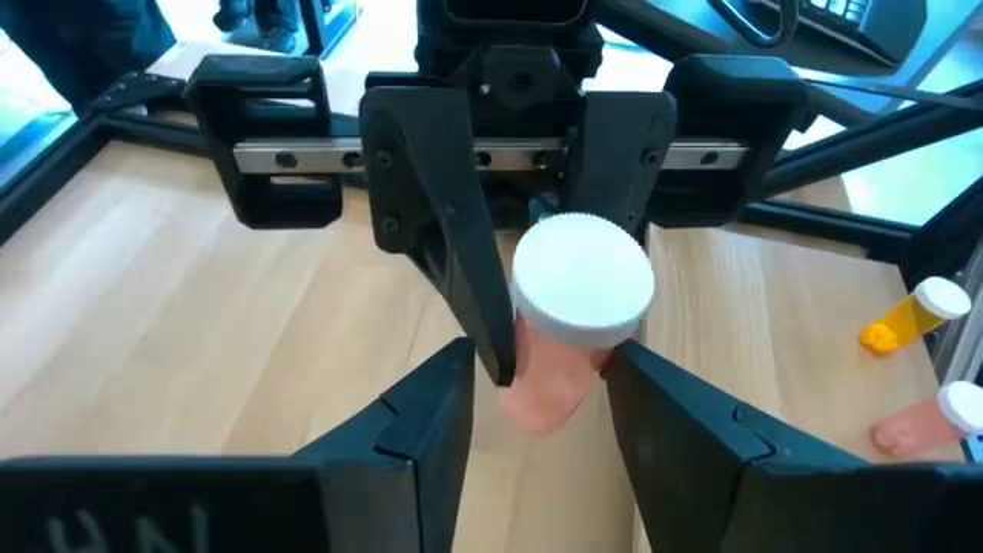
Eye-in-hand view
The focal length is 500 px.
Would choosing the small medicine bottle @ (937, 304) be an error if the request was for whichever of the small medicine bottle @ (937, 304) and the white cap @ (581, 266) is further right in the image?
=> no
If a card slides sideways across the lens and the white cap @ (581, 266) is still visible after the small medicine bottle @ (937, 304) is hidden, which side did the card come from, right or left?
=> right
